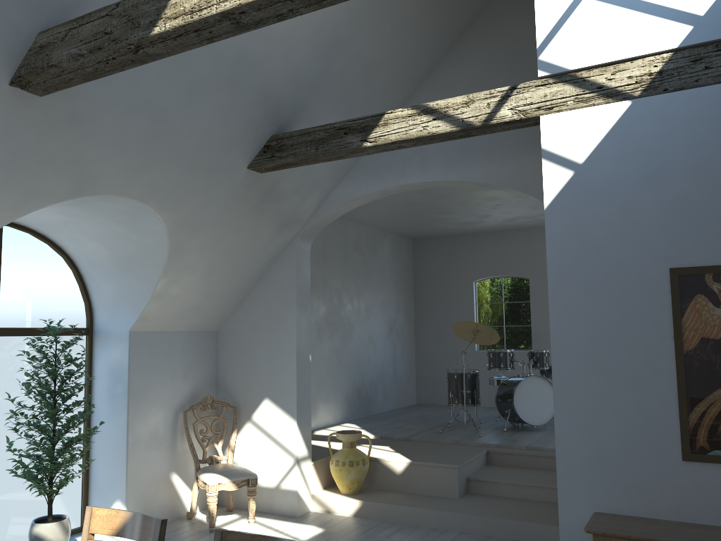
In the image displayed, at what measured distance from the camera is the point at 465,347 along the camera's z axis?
10.7 m

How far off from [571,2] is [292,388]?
4.15m

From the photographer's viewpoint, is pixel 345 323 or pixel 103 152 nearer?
pixel 103 152

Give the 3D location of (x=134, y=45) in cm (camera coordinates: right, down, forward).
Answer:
(-105, -105, 291)

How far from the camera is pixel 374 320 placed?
9872 millimetres

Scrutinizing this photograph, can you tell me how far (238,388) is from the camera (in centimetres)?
650

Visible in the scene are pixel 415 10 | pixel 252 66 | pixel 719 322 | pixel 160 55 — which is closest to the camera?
pixel 160 55

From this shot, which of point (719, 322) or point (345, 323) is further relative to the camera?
point (345, 323)

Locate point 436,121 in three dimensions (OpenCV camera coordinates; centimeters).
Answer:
(52, -102, 427)

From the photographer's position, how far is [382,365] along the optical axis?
10.0 meters

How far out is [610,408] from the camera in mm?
3575

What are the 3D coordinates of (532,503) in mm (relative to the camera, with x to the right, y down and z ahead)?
(1601, 2165, 5808)

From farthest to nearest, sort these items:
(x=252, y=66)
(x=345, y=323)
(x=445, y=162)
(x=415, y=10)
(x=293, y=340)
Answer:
1. (x=345, y=323)
2. (x=293, y=340)
3. (x=445, y=162)
4. (x=415, y=10)
5. (x=252, y=66)

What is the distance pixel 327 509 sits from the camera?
6165 millimetres

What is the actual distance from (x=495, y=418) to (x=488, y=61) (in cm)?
542

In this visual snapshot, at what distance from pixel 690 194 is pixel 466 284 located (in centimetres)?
735

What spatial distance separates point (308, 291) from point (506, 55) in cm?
294

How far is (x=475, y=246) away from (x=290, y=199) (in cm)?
566

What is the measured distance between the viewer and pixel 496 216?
9.23 m

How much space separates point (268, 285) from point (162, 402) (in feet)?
4.99

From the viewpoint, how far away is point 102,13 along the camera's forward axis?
300 cm

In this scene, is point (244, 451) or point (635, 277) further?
point (244, 451)

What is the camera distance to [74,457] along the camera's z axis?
5.24m
